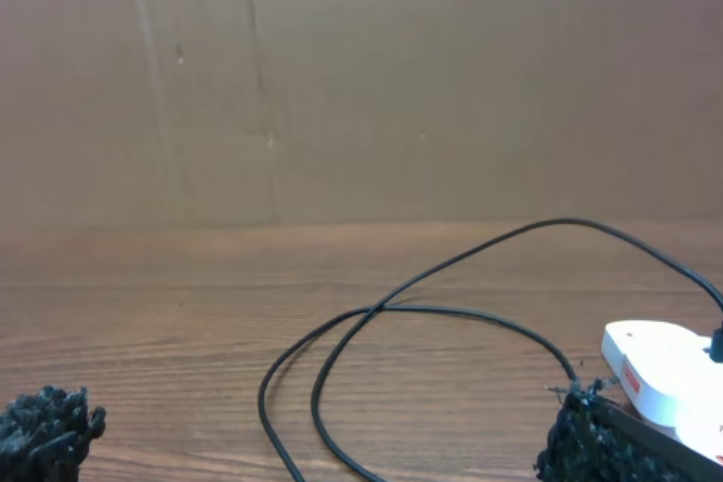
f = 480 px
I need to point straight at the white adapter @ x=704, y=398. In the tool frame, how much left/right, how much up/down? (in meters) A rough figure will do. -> Right: 0.21 meters, down: 0.12 meters.
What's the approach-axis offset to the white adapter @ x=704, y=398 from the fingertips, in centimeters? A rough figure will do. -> 13 centimeters.
